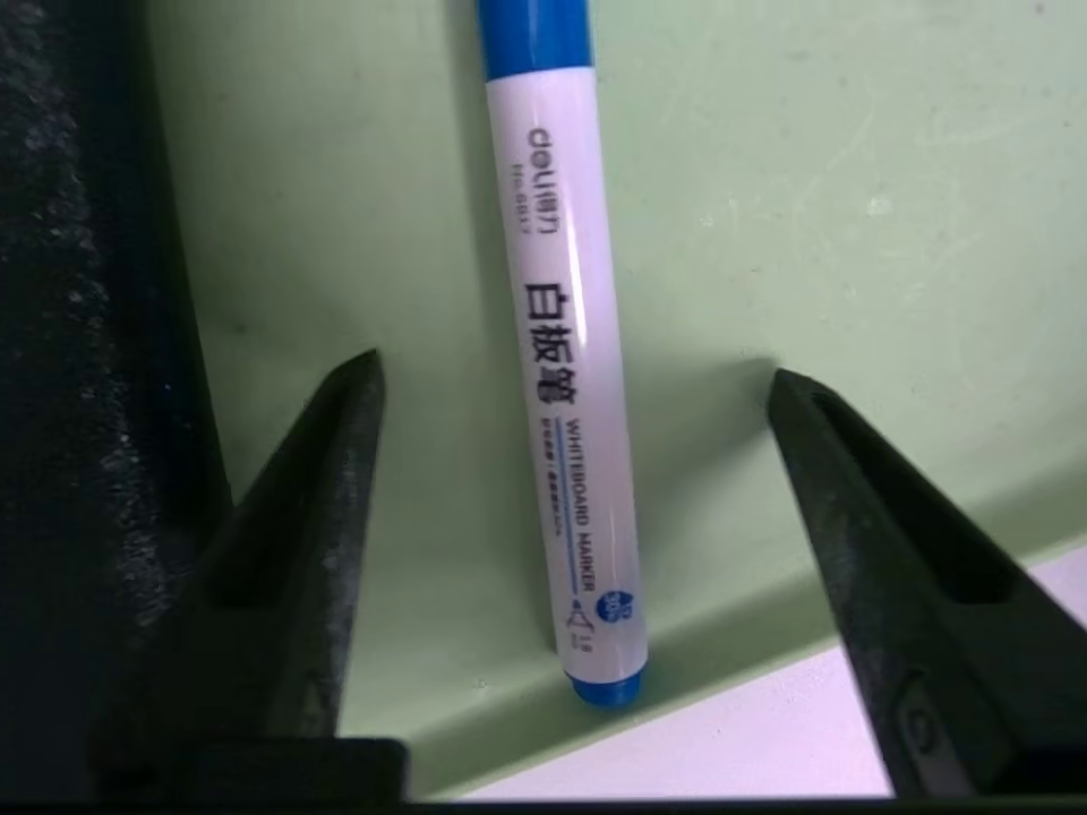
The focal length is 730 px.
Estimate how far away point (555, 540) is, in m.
0.114
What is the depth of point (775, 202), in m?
0.111
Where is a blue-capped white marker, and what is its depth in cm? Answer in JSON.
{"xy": [608, 609], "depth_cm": 11.6}
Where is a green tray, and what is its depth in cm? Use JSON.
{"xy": [925, 182], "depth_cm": 11.1}
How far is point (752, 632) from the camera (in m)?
0.139
